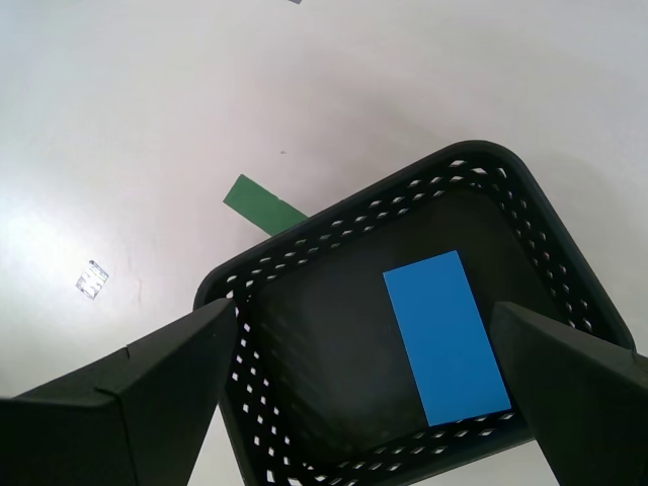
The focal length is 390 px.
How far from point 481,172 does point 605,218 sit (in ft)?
0.251

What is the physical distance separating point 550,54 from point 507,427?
0.218 meters

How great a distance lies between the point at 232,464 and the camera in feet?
0.843

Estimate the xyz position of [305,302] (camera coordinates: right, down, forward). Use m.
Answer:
(-0.016, 0.037, 0.254)

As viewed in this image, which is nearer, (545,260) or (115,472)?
(115,472)

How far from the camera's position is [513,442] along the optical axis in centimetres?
16.8

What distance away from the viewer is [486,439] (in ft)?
0.566

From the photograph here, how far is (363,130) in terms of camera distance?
265 mm

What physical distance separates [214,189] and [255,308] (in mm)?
94

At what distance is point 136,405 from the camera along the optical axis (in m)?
0.061

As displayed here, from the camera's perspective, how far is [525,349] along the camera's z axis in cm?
8.9

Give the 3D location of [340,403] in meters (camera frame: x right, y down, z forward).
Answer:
(0.006, 0.097, 0.239)

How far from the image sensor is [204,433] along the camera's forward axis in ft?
0.282

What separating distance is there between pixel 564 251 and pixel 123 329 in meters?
0.291

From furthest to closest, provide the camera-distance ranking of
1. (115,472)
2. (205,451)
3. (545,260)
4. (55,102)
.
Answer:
(55,102) > (205,451) > (545,260) > (115,472)

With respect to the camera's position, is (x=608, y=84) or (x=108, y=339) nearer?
(x=608, y=84)

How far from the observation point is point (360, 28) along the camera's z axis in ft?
0.907

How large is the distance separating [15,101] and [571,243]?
1.498ft

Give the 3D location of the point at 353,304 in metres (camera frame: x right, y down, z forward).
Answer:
(0.015, 0.037, 0.246)

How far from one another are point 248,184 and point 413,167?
133mm

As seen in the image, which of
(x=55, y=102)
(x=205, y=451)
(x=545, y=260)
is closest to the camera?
(x=545, y=260)

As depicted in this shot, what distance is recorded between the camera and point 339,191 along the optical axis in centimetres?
26.2

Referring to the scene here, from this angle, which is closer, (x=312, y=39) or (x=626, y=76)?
(x=626, y=76)
